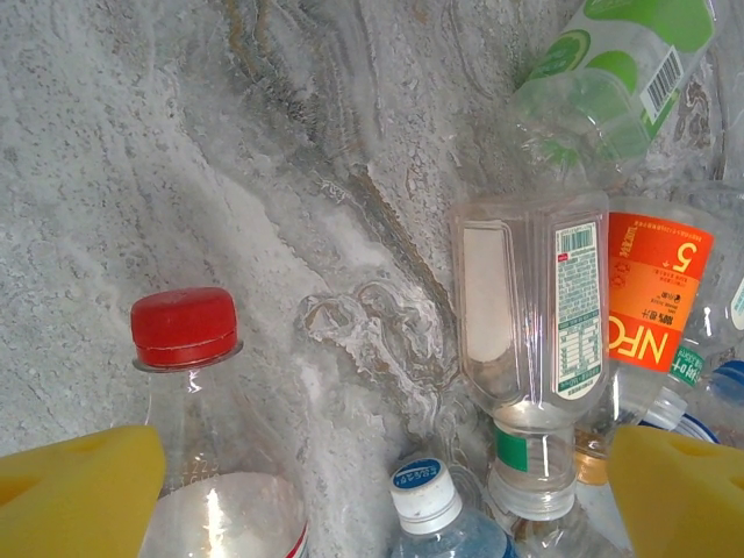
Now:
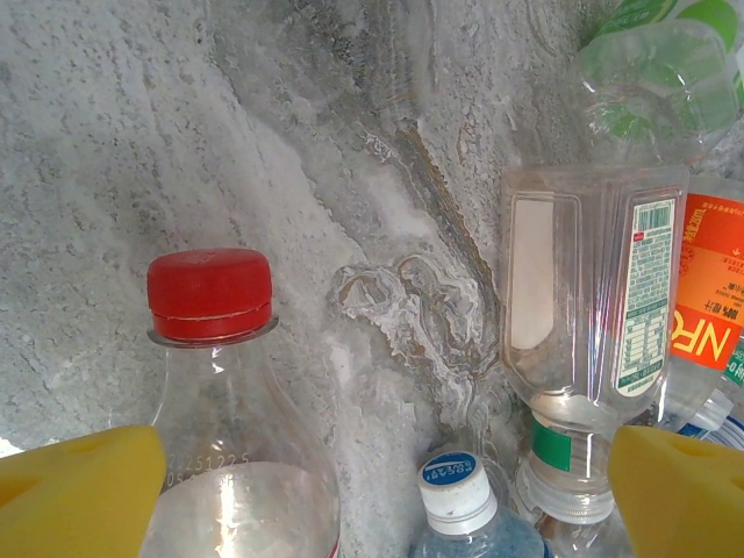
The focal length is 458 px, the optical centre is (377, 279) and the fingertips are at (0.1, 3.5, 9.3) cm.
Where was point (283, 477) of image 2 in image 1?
[260, 485]
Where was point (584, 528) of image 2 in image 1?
[555, 527]
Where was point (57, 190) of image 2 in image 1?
[56, 246]
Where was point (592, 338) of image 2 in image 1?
[530, 349]
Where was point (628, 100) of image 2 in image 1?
[556, 136]
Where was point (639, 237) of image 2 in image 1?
[564, 258]
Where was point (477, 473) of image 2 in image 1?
[440, 476]
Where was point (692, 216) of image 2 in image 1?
[626, 234]
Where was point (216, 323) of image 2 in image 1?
[189, 351]
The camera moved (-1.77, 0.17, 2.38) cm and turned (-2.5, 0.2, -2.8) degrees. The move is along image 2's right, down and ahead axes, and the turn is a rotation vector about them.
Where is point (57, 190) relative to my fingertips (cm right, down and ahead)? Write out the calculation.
Same point in image 1: (56, 246)
Lens distortion: small
Without the rotation = (56, 246) rotated by (2.5, -0.2, 2.8) degrees = (55, 210)
Shift in y = 210 - 190 = 20 px
Pixels from centre = 210 - 279 = -69 px
Depth = (focal length * move down - pixels from centre * move ahead) / shift = (458 * 0.17 - (-69) * 2.38) / 20 = (77.86 - (-164.22)) / 20 = 242.08 / 20 = 12.1 cm
Right of the camera ~ -8.6 cm
Down from the camera ~ -2.4 cm
From the fingertips = (right, down, depth) - fingertips = (-8.6, -2.4, 12.1) - (0.1, 3.5, 9.3) = (-8.7, -5.9, 2.8) cm
If I closed now, would that point be between the fingertips? no
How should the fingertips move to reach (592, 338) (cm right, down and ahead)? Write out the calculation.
Same point in image 1: (530, 349)
Lens distortion: small
Without the rotation = (530, 349) rotated by (2.5, -0.2, 2.8) degrees = (524, 336)
Shift in x = 524 - 592 = -68 px
Pixels from centre = 524 - 377 = 147 px
Depth = (focal length * move right - pixels from centre * move ahead) / shift = (458 * (-1.77) - 147 * 2.38) / (-68) = (-810.66 - 349.86) / (-68) = -1160.52 / (-68) = 17.1 cm
Right of the camera = (x - centre x) * depth / focal length = (592 - 377) * 17.1 / 458 = 8.0 cm
Down from the camera = (y - centre y) * depth / focal length = (338 - 279) * 17.1 / 458 = 2.2 cm
From the fingertips = (right, down, depth) - fingertips = (8.0, 2.2, 17.1) - (0.1, 3.5, 9.3) = (7.9, -1.3, 7.8) cm
If I closed now, would that point be between the fingertips? no
